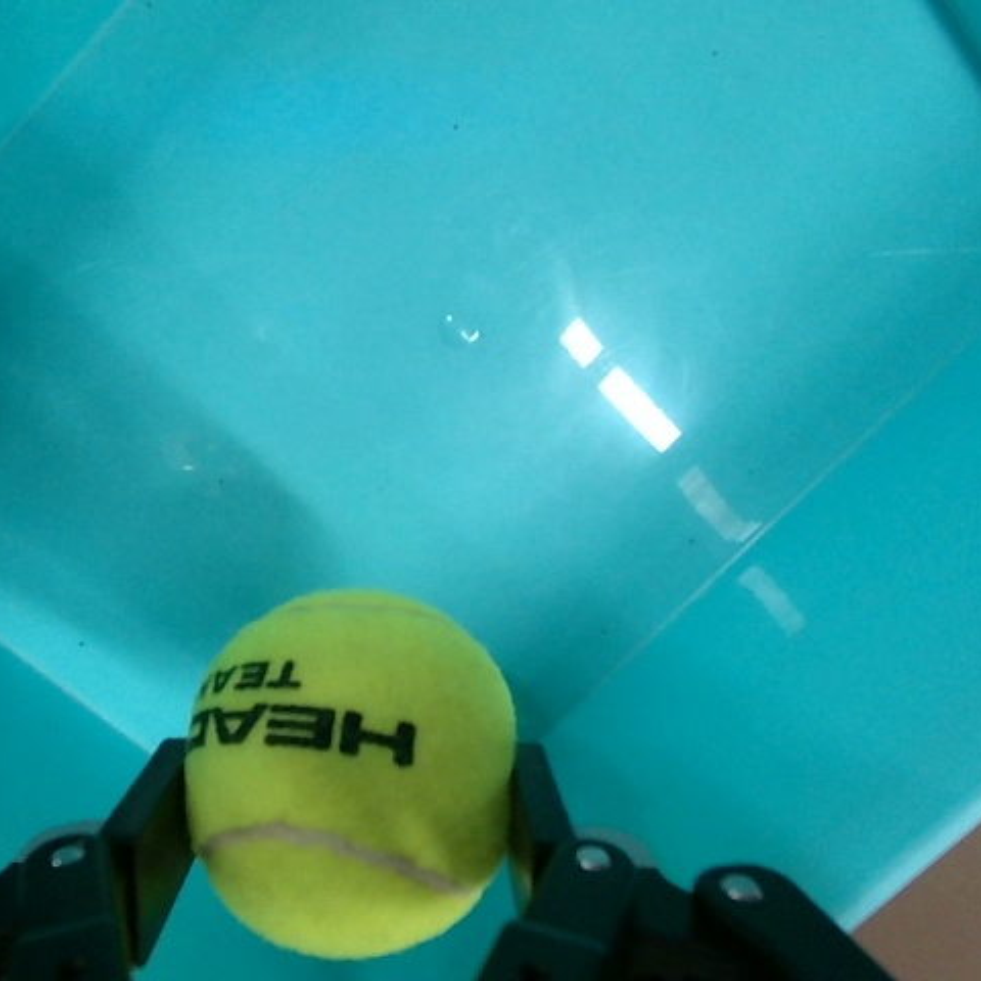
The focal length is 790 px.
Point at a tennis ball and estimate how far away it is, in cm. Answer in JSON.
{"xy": [352, 734], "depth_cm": 12.5}
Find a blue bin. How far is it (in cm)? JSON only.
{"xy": [616, 332], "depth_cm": 22.1}
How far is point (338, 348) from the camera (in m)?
0.212
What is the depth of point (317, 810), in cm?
12.2
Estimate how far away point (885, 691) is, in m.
0.176
